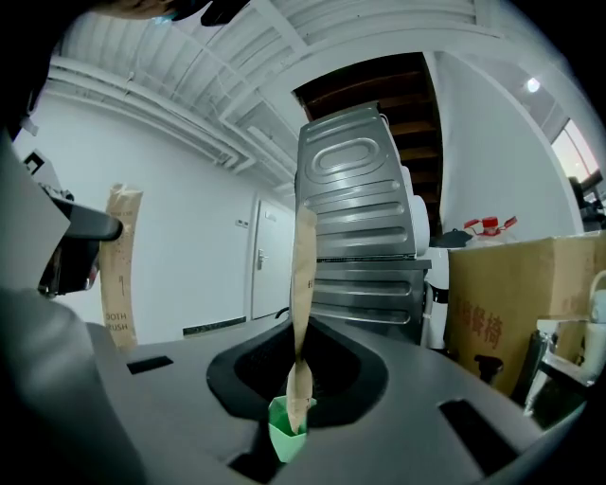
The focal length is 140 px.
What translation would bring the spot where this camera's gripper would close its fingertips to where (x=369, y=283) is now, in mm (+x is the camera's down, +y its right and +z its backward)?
(76, 229, -337)

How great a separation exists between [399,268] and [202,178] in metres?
2.17

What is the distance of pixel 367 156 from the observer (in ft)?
1.66

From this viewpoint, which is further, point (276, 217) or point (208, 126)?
point (276, 217)

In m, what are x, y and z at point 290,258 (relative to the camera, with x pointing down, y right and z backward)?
(0.267, -0.267, -2.913)

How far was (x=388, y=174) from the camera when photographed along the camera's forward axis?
0.46 m

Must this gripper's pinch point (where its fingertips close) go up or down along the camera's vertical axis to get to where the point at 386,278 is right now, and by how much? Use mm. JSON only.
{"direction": "down", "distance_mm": 56}

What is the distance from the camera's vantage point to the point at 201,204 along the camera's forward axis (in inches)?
60.21

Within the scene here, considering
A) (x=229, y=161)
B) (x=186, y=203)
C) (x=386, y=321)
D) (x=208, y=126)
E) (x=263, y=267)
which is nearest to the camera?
(x=386, y=321)

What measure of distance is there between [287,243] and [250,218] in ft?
3.14

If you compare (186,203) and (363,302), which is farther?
(186,203)

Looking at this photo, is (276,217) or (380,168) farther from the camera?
(276,217)

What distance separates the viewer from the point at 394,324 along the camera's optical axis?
14.91 inches

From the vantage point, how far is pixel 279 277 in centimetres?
261.2

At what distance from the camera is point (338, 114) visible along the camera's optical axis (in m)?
0.61

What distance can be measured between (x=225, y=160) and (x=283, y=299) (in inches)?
99.45

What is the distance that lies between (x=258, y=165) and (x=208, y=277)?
5.880 ft

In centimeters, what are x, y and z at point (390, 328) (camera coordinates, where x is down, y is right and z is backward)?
(26.9, 28.3, -38.2)

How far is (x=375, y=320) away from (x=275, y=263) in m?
2.25

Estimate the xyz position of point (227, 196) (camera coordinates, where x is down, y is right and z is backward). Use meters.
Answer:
(-0.692, -1.073, -1.838)

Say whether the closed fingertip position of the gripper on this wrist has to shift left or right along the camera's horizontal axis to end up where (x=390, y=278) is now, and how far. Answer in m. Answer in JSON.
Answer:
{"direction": "right", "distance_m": 0.288}

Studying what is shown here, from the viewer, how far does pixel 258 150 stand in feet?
5.20

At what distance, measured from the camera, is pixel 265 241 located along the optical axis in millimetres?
2379

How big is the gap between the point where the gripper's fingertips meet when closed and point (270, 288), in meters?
2.45

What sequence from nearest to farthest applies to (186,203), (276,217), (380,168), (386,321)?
1. (386,321)
2. (380,168)
3. (186,203)
4. (276,217)

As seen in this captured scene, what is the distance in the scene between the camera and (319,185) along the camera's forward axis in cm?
60.5

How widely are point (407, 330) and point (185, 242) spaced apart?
1984mm
